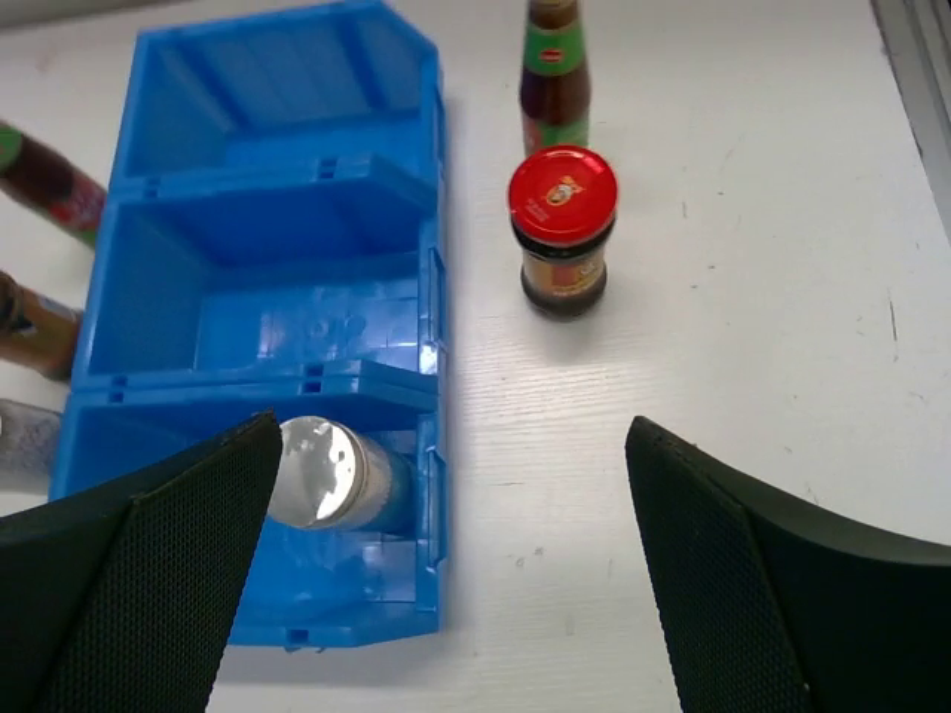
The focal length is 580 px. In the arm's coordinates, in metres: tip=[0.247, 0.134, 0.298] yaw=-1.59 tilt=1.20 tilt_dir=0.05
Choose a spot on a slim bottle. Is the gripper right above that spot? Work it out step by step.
Slim bottle: pixel (556, 80)
Going straight down, the gripper lands at: (529, 507)
Offset right in the picture ≈ 0.031 m
Offset up in the picture ≈ 0.266 m
Picture right, in the arm's axes = (cos(yaw), sin(yaw)) = (cos(-1.59), sin(-1.59)) = (-0.019, -1.000)
Picture up, in the arm's axes = (-sin(yaw), cos(yaw)) = (1.000, -0.019)
Move = offset right · picture right + offset up · picture up = 0.031 · (-0.019, -1.000) + 0.266 · (1.000, -0.019) = (0.265, -0.036) m
New position = tip + move = (0.247, 0.134) + (0.265, -0.036) = (0.512, 0.098) m
Distance to move = √(0.265² + (-0.036)²) = 0.267 m
Lined up (within 0.02 m)? 0.267 ≥ 0.02, so no
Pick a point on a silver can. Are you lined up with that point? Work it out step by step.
Silver can: pixel (342, 482)
Going straight down, the gripper lands at: (529, 507)
Offset right in the picture ≈ -0.083 m
Offset up in the picture ≈ 0.001 m
Picture right, in the arm's axes = (cos(yaw), sin(yaw)) = (cos(-1.59), sin(-1.59)) = (-0.019, -1.000)
Picture up, in the arm's axes = (-sin(yaw), cos(yaw)) = (1.000, -0.019)
Move = offset right · picture right + offset up · picture up = -0.083 · (-0.019, -1.000) + 0.001 · (1.000, -0.019) = (0.003, 0.083) m
New position = tip + move = (0.247, 0.134) + (0.003, 0.083) = (0.250, 0.217) m
Distance to move = √(0.003² + 0.083²) = 0.083 m
Lined up (within 0.02 m)? 0.083 ≥ 0.02, so no
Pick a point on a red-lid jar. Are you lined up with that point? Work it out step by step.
Red-lid jar: pixel (562, 192)
Going straight down, the gripper lands at: (529, 507)
Offset right in the picture ≈ 0.032 m
Offset up in the picture ≈ 0.172 m
Picture right, in the arm's axes = (cos(yaw), sin(yaw)) = (cos(-1.59), sin(-1.59)) = (-0.019, -1.000)
Picture up, in the arm's axes = (-sin(yaw), cos(yaw)) = (1.000, -0.019)
Move = offset right · picture right + offset up · picture up = 0.032 · (-0.019, -1.000) + 0.172 · (1.000, -0.019) = (0.171, -0.035) m
New position = tip + move = (0.247, 0.134) + (0.171, -0.035) = (0.418, 0.099) m
Distance to move = √(0.171² + (-0.035)²) = 0.175 m
Lined up (within 0.02 m)? 0.175 ≥ 0.02, so no
